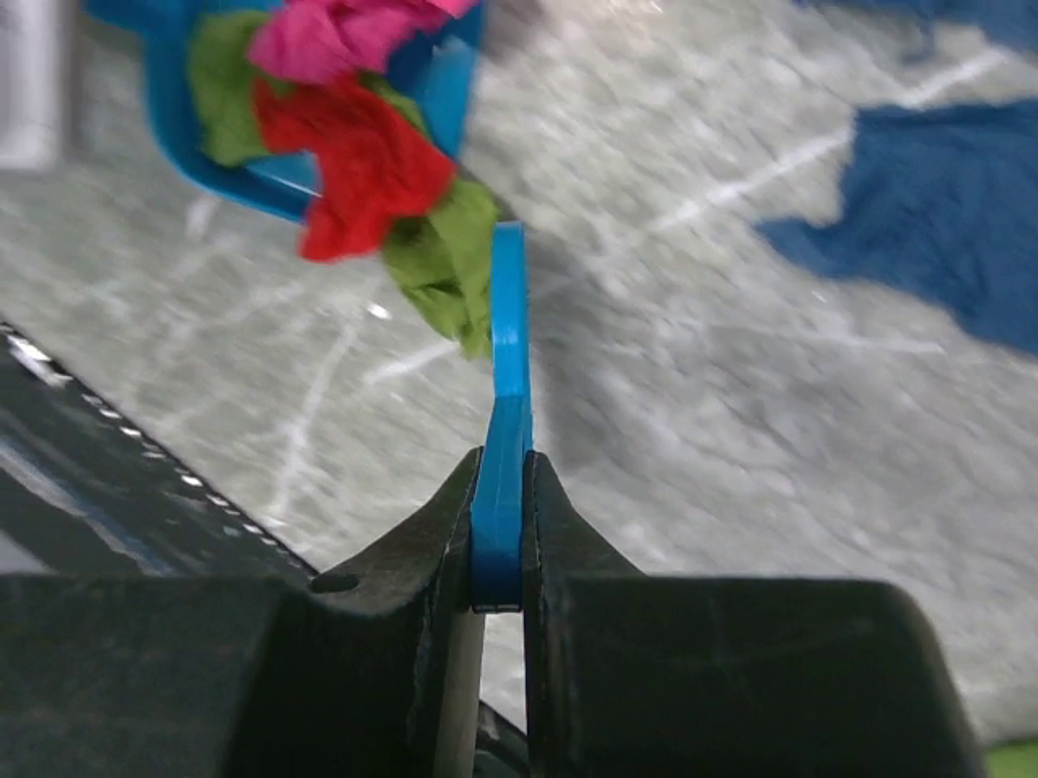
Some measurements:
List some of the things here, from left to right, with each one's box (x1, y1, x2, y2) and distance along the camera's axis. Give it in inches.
1. blue plastic basket: [88, 0, 532, 611]; 8.9 in
2. green cloth: [187, 10, 289, 167]; 9.1 in
3. red cloth: [253, 73, 454, 263]; 8.5 in
4. green cloth: [365, 76, 501, 358]; 9.4 in
5. blue cloth: [757, 99, 1038, 355]; 8.2 in

